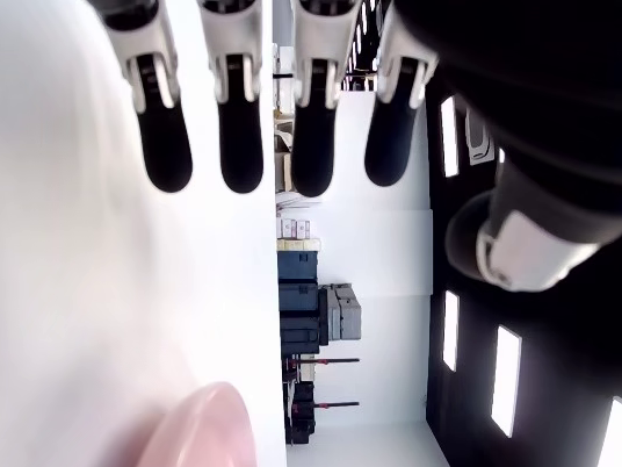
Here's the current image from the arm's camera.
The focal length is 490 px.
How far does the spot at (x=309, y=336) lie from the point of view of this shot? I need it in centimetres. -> Roughly 414.1 centimetres.
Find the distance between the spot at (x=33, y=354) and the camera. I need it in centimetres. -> The depth is 7.8 centimetres.
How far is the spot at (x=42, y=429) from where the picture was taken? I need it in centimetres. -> About 7.7 centimetres from the camera.
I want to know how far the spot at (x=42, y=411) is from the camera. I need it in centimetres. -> It's 7.8 centimetres away.
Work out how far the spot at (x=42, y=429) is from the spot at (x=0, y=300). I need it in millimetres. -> Best guess: 28 millimetres.
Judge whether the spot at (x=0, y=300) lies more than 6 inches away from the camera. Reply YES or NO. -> NO
